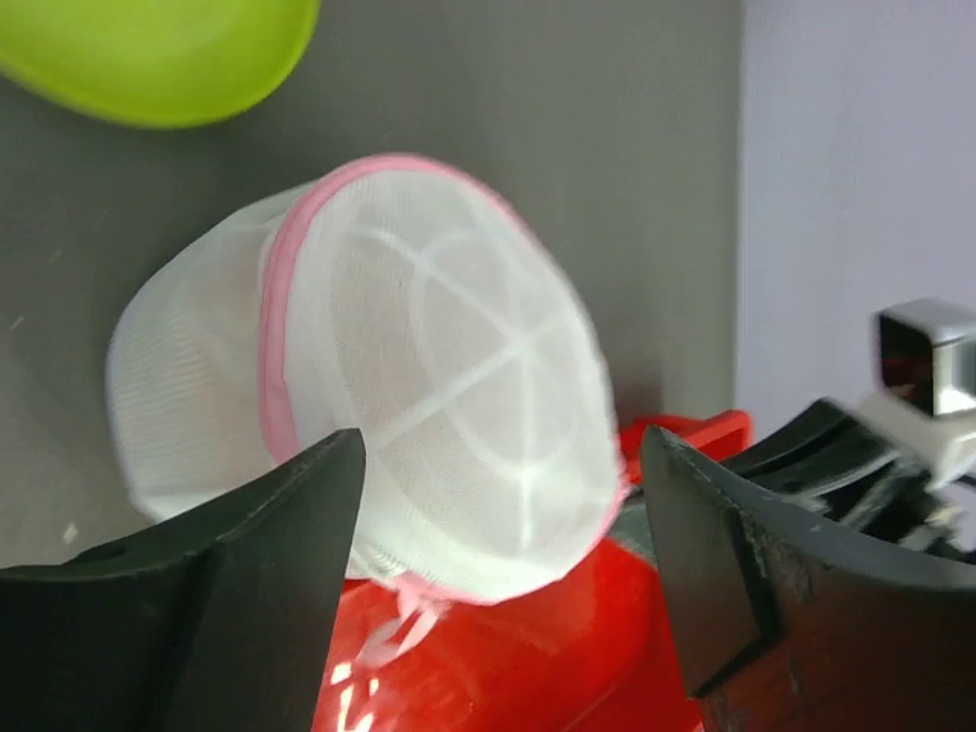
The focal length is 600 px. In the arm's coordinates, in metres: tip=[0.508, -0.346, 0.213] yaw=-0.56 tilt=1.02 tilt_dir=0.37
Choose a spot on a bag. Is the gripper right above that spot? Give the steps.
Bag: pixel (412, 382)
Where the gripper would land: (396, 417)
Offset right in the picture ≈ 0.009 m
Offset up in the picture ≈ 0.009 m
Picture right, in the arm's axes = (cos(yaw), sin(yaw)) = (cos(-0.56), sin(-0.56)) = (0.847, -0.531)
Picture up, in the arm's axes = (-sin(yaw), cos(yaw)) = (0.531, 0.847)
Move = offset right * picture right + offset up * picture up = 0.009 * (0.847, -0.531) + 0.009 * (0.531, 0.847) = (0.012, 0.003) m
Target = tip + move = (0.508, -0.346) + (0.012, 0.003) = (0.520, -0.343) m
Distance to move = sqrt(0.012^2 + 0.003^2) = 0.012 m
Lined up (within 0.02 m)? 0.012 < 0.02, so yes
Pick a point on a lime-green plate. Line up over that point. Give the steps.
Lime-green plate: pixel (168, 54)
Where the gripper would land: (396, 417)
Offset right in the picture ≈ -0.025 m
Offset up in the picture ≈ 0.136 m
Picture right, in the arm's axes = (cos(yaw), sin(yaw)) = (cos(-0.56), sin(-0.56)) = (0.847, -0.531)
Picture up, in the arm's axes = (-sin(yaw), cos(yaw)) = (0.531, 0.847)
Move = offset right * picture right + offset up * picture up = -0.025 * (0.847, -0.531) + 0.136 * (0.531, 0.847) = (0.051, 0.128) m
Target = tip + move = (0.508, -0.346) + (0.051, 0.128) = (0.559, -0.218) m
Distance to move = sqrt(0.051^2 + 0.128^2) = 0.138 m
Lined up to begin with (within 0.02 m)? 0.138 >= 0.02, so no
